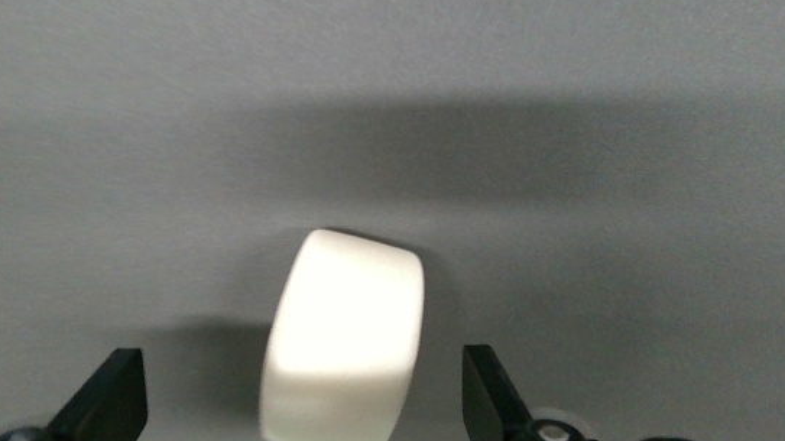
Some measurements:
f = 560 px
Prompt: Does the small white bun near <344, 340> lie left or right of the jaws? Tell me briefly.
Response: The small white bun near <344, 340> lies to the gripper's right.

